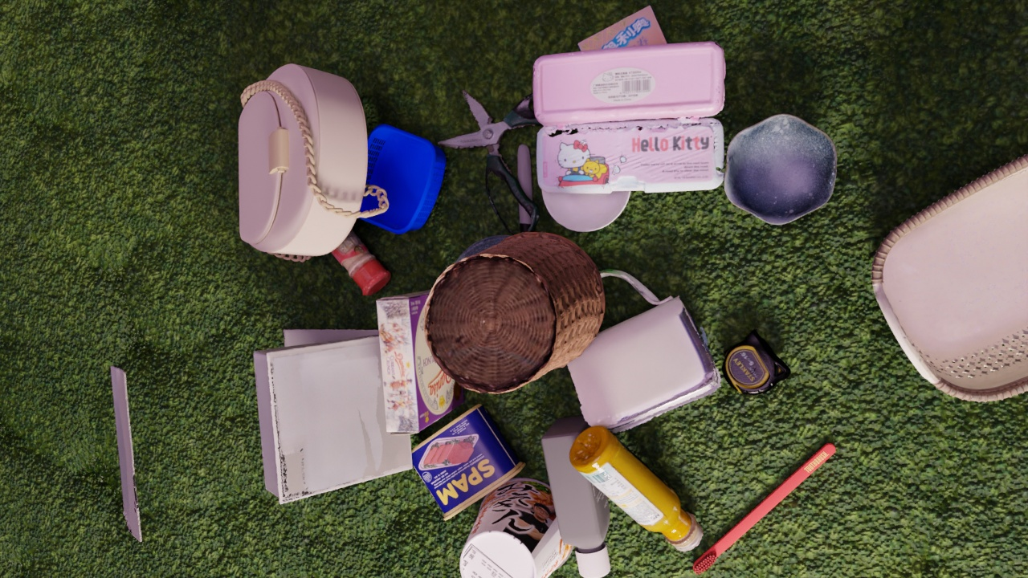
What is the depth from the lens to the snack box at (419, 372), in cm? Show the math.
Edges: (405, 294), (419, 432)
True size parallel to the image plane: about 15.9 cm
Apparent size = sqrt((419 - 405)^2 + (432 - 294)^2) = 139 px
Focal length: about 740 px
Distance from the camera = focal length * true size / apparent size = 740 * 15.9 / 139 = 84.6 cm
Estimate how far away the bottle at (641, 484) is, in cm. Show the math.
Edges: (577, 435), (694, 547)
True size parallel to the image plane: about 17.5 cm
Apparent size = sqrt((694 - 577)^2 + (547 - 435)^2) = 162 px
Distance from the camera = focal length * true size / apparent size = 740 * 17.5 / 162 = 79.9 cm
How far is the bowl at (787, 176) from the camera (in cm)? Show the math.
Edges: (724, 172), (836, 172)
True size parallel to the image plane: about 11.6 cm
Apparent size = 836 - 724 = 112 px
Distance from the camera = focal length * true size / apparent size = 740 * 11.6 / 112 = 76.6 cm
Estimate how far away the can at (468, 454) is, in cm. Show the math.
Edges: (426, 487), (501, 435)
True size parallel to the image plane: about 11.1 cm
Apparent size = sqrt((501 - 426)^2 + (487 - 435)^2) = 91 px
Distance from the camera = focal length * true size / apparent size = 740 * 11.1 / 91 = 90.3 cm
